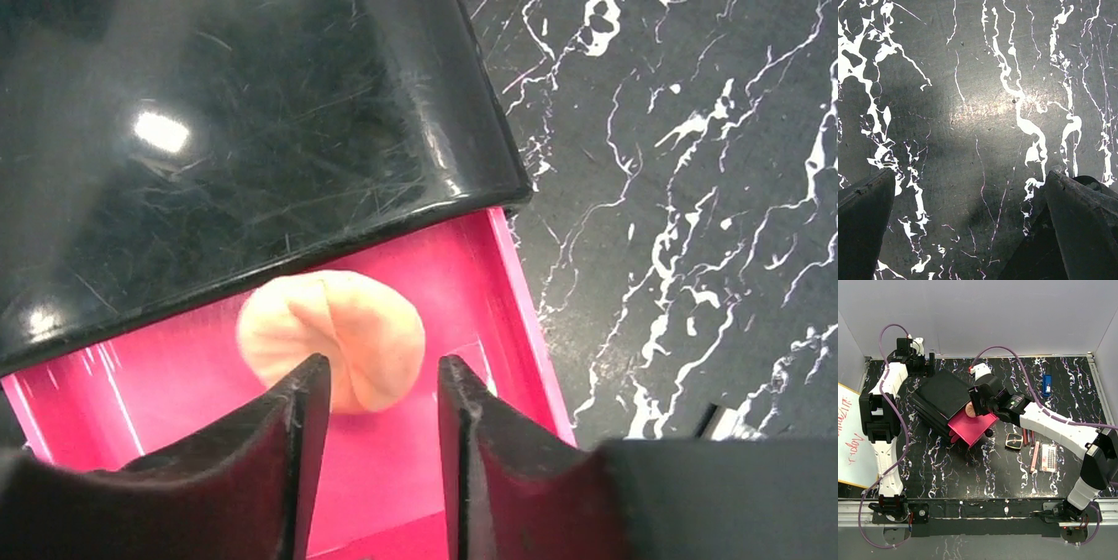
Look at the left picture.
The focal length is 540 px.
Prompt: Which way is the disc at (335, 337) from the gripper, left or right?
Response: Left.

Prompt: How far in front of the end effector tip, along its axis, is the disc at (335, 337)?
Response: Roughly 2.1 centimetres.

